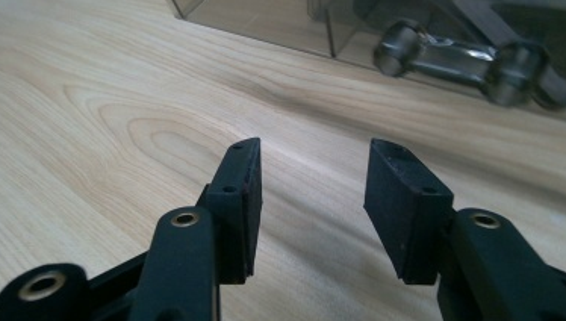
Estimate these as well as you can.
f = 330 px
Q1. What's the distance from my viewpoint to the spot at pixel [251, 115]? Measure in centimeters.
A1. About 17.7 centimeters

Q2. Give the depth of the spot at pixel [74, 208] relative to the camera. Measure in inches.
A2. About 6.1 inches

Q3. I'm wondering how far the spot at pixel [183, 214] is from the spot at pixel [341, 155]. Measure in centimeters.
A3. About 9.5 centimeters

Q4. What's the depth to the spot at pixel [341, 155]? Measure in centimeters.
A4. About 15.1 centimeters

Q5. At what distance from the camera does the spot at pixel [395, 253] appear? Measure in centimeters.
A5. About 8.1 centimeters

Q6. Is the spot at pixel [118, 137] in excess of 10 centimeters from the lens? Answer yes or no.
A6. Yes

